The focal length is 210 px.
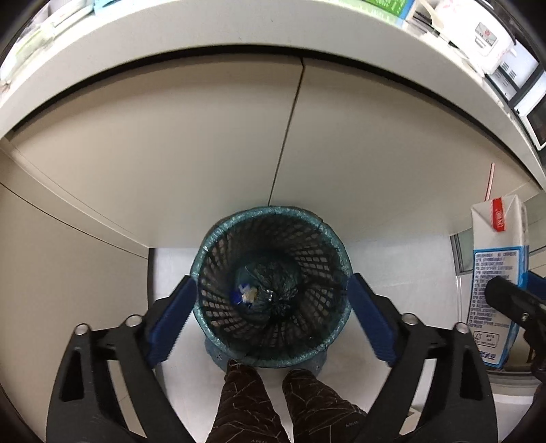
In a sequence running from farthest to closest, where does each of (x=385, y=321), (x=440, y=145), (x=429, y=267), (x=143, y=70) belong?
1. (x=429, y=267)
2. (x=440, y=145)
3. (x=143, y=70)
4. (x=385, y=321)

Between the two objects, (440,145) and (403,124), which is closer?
(403,124)

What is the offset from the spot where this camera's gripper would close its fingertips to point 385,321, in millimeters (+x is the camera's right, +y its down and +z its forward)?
(47, 5, -60)

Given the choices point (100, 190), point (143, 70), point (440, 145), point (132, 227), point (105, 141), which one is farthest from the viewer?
point (132, 227)

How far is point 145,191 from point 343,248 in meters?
0.358

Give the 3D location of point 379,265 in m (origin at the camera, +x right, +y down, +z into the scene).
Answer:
(0.526, 0.201, 0.902)

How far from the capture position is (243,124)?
191 mm

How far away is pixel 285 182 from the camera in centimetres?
31.3

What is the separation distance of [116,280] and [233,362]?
516mm

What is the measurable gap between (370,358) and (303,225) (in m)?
0.856

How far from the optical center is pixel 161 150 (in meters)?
0.211

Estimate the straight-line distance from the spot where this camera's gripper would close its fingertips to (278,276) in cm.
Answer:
44.0

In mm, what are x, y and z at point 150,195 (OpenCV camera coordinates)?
(-205, -49, 316)

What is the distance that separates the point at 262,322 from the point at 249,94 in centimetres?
48.7

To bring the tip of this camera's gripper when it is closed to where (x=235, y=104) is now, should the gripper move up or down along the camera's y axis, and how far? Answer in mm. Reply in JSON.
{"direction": "up", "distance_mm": 142}

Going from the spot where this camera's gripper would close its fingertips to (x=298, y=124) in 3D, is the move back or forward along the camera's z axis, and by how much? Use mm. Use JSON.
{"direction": "forward", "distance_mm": 64}

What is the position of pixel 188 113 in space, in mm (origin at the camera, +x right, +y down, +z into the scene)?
(-77, -104, 166)

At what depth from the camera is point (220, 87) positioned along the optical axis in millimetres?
144

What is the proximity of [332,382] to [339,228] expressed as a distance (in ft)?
2.394

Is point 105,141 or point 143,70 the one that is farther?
point 105,141

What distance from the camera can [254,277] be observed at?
54.7cm

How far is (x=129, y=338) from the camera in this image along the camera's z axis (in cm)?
5.8

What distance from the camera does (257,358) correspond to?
0.297 m

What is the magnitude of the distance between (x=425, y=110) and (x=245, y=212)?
30.9 cm

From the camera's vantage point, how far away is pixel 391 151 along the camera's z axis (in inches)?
9.13

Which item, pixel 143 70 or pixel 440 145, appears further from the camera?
pixel 440 145

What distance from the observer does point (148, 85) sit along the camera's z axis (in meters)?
0.124
